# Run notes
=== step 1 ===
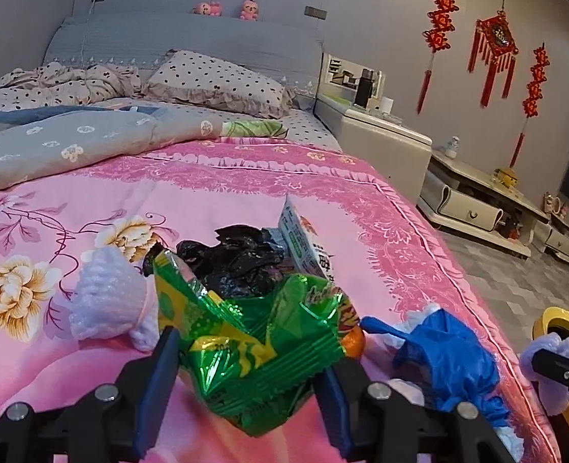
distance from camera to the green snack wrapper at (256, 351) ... 0.1 m
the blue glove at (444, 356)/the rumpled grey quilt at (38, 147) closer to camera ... The blue glove
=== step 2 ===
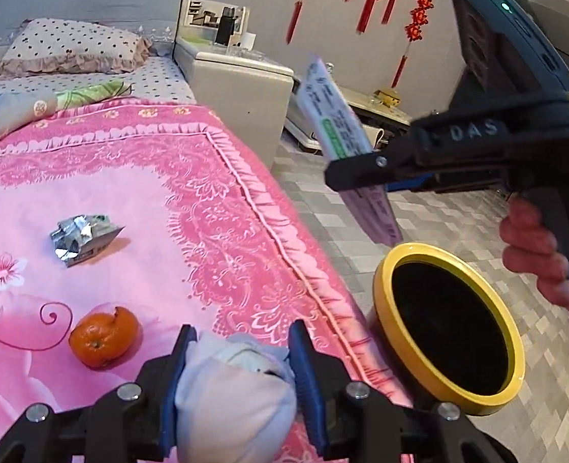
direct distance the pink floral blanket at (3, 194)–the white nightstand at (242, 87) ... 1.1 m
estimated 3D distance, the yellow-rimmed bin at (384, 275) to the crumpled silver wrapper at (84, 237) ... 0.3 m
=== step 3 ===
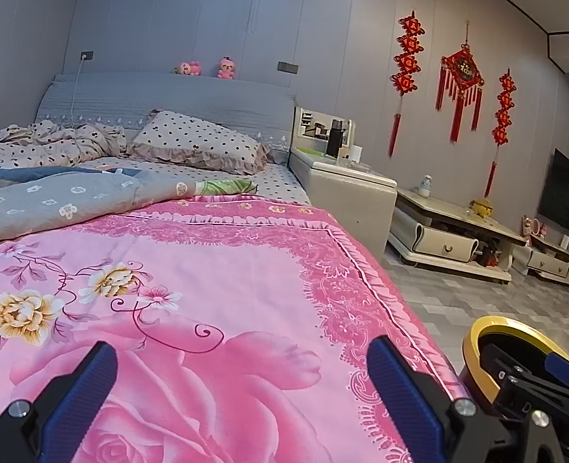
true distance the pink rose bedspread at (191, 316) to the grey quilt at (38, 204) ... 0.5 m
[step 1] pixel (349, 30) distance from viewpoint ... 2.0 m
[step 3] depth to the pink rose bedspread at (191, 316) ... 0.4 m
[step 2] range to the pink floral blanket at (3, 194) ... 0.3 m
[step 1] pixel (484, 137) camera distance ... 2.4 m
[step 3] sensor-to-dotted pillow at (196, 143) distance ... 1.7 m
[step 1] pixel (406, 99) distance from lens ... 2.3 m
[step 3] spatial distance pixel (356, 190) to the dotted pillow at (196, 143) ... 0.9 m
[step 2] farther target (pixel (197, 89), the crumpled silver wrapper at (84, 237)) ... Pixel (197, 89)
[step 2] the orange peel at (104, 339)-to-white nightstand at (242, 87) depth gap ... 1.0 m
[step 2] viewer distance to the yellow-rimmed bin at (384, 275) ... 0.4 m
